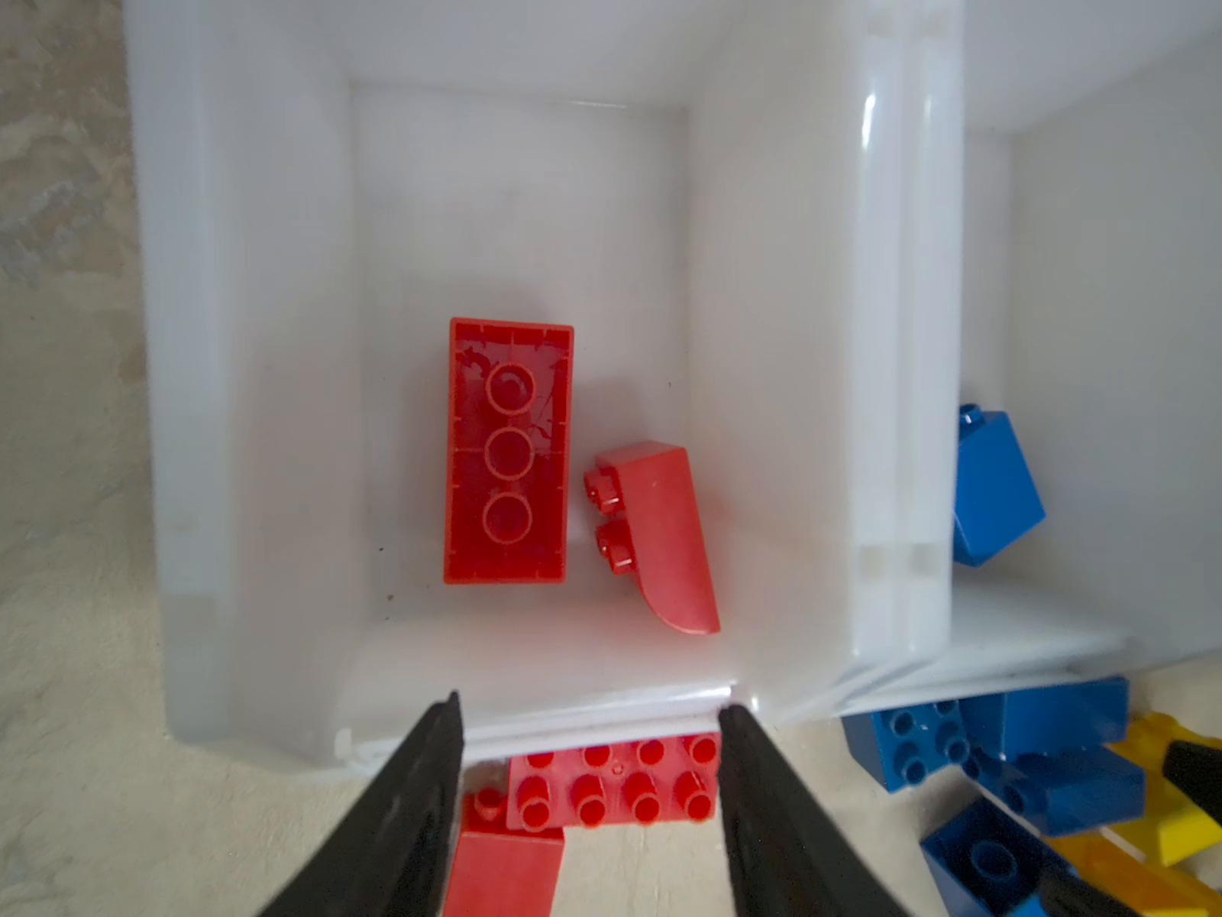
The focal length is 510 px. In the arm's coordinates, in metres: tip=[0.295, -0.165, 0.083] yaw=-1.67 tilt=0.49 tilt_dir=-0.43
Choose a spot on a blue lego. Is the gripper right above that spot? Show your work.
Blue lego: pixel (996, 498)
Going straight down, the gripper lands at: (564, 663)
Error right in the image ≈ 0.145 m
Error up in the image ≈ 0.033 m
Image right, in the arm's axes = (cos(yaw), sin(yaw)) = (cos(-1.67), sin(-1.67)) = (-0.099, -0.995)
Image up, in the arm's axes = (-sin(yaw), cos(yaw)) = (0.995, -0.099)
Move = error right × image right + error up × image up = 0.145 × (-0.099, -0.995) + 0.033 × (0.995, -0.099) = (0.018, -0.148) m
New position = tip + move = (0.295, -0.165) + (0.018, -0.148) = (0.313, -0.313) m
Length of the move = √(0.018² + (-0.148)²) = 0.149 m
Lined up (within 0.02 m)? 0.149 ≥ 0.02, so no
